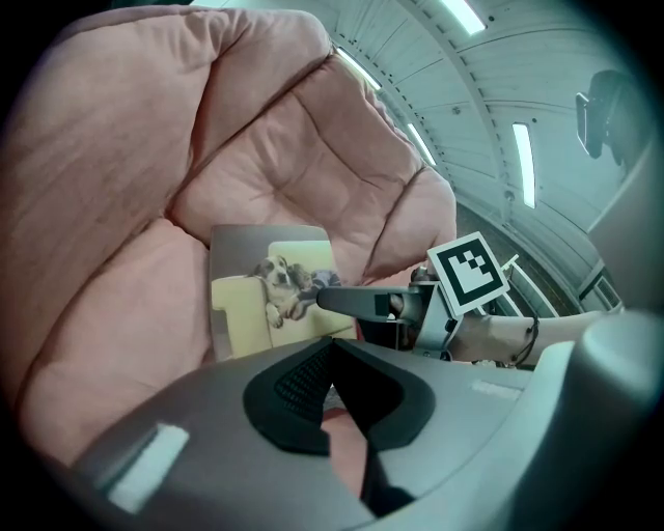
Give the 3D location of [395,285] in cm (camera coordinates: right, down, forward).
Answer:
(13.2, 4.5, 31.0)

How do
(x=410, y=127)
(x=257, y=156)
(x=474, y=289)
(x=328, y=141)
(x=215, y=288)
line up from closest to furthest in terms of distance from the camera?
(x=474, y=289) < (x=215, y=288) < (x=257, y=156) < (x=328, y=141) < (x=410, y=127)

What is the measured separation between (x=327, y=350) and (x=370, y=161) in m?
0.353

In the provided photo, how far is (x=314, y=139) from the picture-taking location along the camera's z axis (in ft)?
0.799

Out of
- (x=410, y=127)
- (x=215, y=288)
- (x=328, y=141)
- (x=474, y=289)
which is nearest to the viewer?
(x=474, y=289)

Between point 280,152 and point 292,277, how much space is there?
199 mm

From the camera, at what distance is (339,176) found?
290mm

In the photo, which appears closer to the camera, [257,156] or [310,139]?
[257,156]

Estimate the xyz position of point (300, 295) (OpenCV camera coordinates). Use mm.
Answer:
(-37, 36, 180)

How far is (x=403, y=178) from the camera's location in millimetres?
346

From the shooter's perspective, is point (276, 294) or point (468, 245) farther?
point (276, 294)

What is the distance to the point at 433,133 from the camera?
3011mm

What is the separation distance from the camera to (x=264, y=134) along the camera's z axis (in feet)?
0.620

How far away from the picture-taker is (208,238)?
0.181 metres

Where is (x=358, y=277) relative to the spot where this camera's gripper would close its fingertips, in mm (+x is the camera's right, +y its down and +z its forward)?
(48, -25, 216)

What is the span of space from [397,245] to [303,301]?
0.816 ft

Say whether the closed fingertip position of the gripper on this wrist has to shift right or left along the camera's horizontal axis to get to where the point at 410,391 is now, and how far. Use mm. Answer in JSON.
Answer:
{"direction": "right", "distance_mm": 23}

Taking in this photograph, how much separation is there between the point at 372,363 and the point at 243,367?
6.5cm

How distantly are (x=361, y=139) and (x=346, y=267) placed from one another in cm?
26.3

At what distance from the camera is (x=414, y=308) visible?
14.2 centimetres

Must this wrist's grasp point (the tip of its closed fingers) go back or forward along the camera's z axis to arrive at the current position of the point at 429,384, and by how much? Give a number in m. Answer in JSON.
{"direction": "back", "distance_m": 0.060}

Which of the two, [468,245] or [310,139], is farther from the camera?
[310,139]

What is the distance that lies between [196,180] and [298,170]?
0.524ft

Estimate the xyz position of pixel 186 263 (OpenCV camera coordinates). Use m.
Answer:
(-0.164, 0.000, 0.139)

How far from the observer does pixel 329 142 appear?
10.33 inches

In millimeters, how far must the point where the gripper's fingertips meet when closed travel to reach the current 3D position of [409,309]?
76

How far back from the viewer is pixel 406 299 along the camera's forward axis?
5.70 inches
